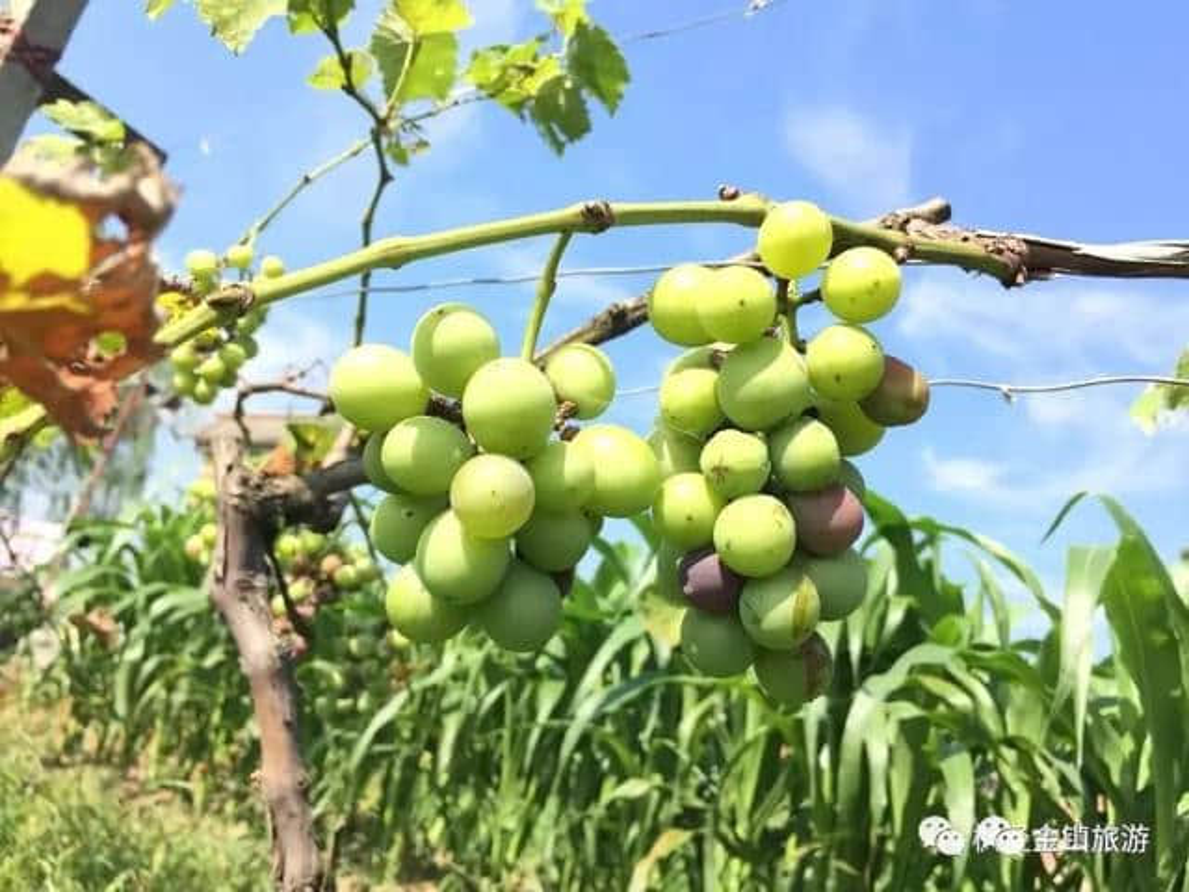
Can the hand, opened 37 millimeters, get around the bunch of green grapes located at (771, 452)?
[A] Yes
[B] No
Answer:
[B]
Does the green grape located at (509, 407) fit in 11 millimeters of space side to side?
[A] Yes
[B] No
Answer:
[B]
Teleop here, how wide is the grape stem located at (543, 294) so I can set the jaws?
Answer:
4 millimeters
